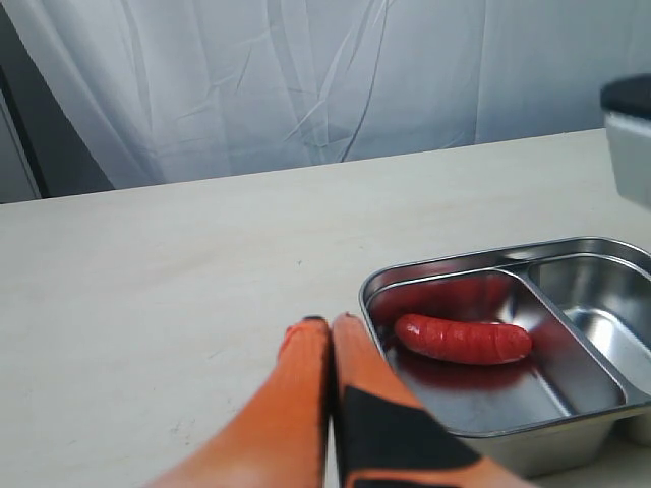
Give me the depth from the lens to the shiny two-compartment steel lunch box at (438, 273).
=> 0.374 m
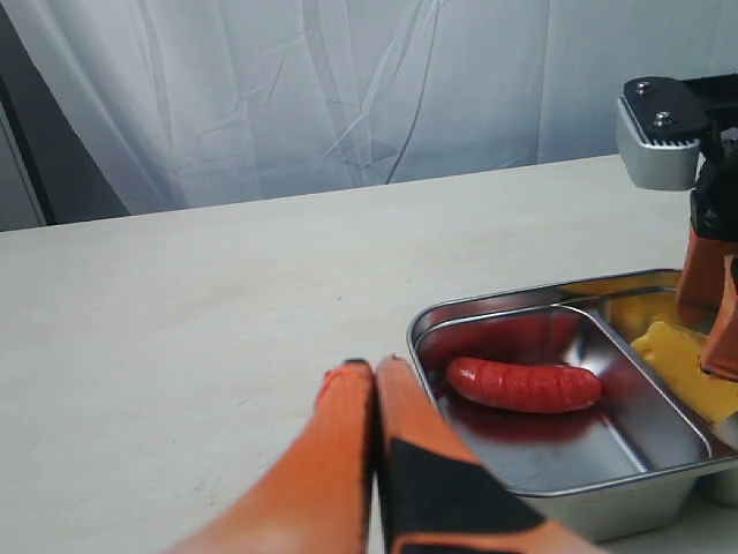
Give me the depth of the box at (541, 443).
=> 0.342 m
